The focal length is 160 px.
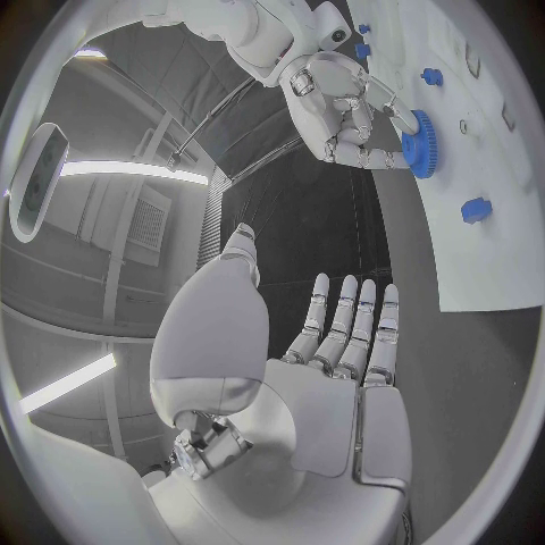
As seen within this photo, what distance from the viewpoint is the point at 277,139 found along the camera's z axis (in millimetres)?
1119

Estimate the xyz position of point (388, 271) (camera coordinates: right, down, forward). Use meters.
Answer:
(0.535, -0.005, 0.595)

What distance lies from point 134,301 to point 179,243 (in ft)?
3.429

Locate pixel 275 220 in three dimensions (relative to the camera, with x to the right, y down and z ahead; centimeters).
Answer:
(1.3, -29.2, 104.4)

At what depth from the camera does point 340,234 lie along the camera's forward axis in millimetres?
762

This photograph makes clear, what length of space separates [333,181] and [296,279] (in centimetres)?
51.7

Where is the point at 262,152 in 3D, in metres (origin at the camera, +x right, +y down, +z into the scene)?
(-0.095, -0.869, 1.229)

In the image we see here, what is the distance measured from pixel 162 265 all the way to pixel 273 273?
205.8 cm

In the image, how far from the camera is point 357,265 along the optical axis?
69.7 centimetres

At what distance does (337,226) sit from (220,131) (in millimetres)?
1146

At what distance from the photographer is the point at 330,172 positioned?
81.0 centimetres

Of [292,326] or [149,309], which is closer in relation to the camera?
[292,326]

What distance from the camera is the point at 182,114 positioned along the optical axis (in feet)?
2.951

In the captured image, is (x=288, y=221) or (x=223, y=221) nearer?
(x=288, y=221)

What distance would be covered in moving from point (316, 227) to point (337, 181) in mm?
256

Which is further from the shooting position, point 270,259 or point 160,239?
point 160,239

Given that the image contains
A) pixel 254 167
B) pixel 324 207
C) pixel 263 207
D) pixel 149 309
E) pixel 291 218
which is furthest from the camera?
pixel 149 309

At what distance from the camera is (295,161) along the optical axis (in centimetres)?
97.4

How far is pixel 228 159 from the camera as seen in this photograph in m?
1.298

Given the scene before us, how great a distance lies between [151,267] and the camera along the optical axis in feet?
6.421

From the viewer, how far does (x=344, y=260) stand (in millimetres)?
738

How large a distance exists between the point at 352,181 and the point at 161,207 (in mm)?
2585

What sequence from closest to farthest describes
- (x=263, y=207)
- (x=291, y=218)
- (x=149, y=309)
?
(x=291, y=218) < (x=263, y=207) < (x=149, y=309)
